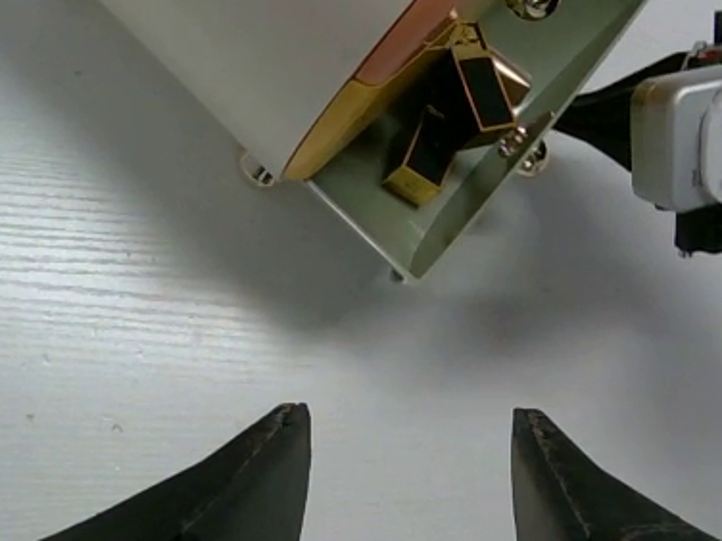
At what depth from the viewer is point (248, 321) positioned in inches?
14.47

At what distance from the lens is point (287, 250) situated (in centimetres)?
38.1

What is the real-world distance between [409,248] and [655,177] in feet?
0.40

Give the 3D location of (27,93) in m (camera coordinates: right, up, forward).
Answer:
(-0.146, 0.078, 0.356)

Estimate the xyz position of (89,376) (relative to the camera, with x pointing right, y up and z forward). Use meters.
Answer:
(-0.118, -0.047, 0.339)

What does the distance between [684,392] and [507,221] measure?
15.7cm

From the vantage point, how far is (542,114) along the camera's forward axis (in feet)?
1.14

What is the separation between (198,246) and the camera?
0.37 m

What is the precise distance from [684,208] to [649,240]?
231 mm

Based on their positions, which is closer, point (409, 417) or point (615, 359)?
point (409, 417)

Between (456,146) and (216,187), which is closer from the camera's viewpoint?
(456,146)

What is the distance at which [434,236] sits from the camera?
1.128 feet

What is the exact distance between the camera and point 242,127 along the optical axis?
0.881 feet

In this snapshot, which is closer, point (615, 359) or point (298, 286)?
point (298, 286)

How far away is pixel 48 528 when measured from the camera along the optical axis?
32.1cm

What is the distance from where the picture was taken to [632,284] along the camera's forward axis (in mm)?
450

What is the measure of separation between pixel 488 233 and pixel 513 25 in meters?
0.11
